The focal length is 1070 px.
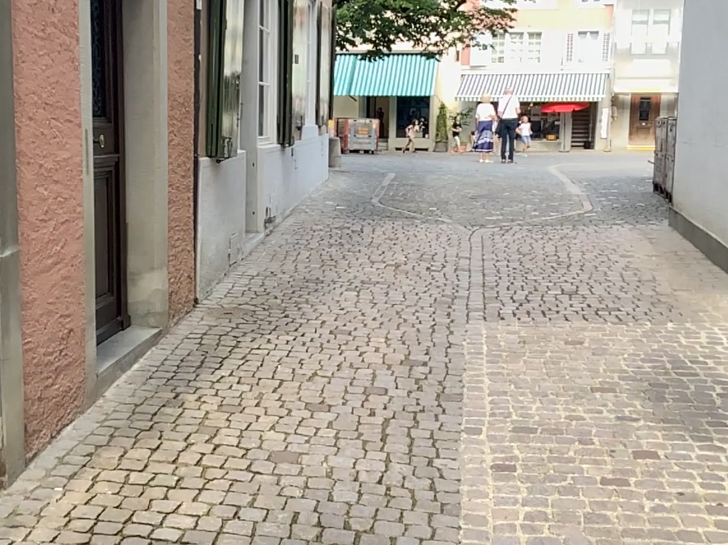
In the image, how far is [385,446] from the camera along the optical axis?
4.04m

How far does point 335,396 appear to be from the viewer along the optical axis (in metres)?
4.60

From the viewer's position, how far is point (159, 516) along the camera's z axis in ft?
11.0

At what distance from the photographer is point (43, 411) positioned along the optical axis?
3.85m

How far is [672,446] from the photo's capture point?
13.4 ft

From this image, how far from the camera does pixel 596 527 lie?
3.39 m

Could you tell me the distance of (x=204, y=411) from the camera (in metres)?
4.33

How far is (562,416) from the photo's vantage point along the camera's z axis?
441 centimetres

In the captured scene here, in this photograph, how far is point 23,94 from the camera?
3612mm
